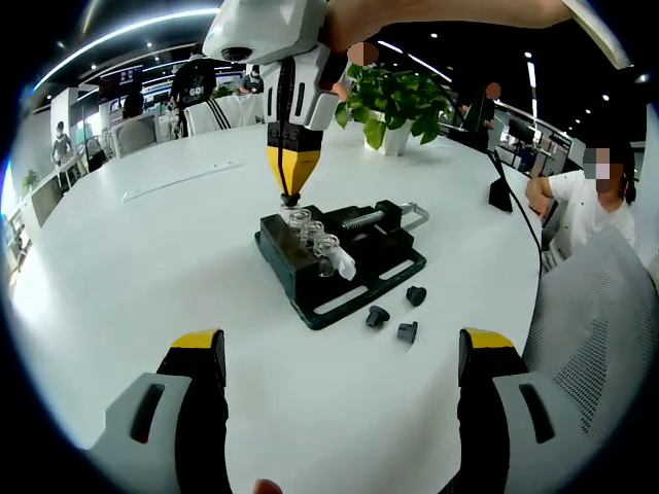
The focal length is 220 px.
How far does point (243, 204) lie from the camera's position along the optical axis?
12.09 inches

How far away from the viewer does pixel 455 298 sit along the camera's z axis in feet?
0.657

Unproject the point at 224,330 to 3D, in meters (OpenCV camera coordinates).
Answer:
(-0.090, 0.074, 0.147)

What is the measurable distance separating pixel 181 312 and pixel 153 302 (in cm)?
3.9

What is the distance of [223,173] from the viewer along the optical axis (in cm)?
40.2

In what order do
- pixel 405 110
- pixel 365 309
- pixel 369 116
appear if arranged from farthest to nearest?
pixel 369 116
pixel 405 110
pixel 365 309

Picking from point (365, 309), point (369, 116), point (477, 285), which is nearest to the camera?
point (365, 309)

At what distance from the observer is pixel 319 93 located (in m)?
0.128

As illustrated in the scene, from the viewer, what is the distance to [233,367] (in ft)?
0.406

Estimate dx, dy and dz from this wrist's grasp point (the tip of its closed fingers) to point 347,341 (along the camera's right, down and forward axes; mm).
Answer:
(5, 21, 41)

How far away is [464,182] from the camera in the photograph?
55.3 centimetres

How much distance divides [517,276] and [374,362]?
26.0 cm

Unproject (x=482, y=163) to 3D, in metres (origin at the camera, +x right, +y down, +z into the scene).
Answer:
(0.801, -0.419, 0.958)

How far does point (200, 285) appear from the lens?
178 millimetres

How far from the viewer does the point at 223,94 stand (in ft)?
7.724

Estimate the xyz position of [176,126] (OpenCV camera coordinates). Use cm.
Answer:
(-201.8, -142.0, 191.1)

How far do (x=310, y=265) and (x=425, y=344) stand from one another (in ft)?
0.383

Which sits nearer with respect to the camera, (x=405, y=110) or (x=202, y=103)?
(x=405, y=110)

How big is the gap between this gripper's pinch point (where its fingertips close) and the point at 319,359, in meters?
0.043

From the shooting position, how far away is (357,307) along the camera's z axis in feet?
0.598

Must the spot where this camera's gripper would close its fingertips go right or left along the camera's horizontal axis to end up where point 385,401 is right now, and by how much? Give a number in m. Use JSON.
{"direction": "right", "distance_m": 0.030}

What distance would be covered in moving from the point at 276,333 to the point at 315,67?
199 millimetres

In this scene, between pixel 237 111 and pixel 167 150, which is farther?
pixel 237 111

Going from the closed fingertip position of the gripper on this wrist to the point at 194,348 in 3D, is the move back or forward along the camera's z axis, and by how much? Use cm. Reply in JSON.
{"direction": "back", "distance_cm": 4.6}

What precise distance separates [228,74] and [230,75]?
71 millimetres

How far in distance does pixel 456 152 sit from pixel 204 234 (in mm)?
1202
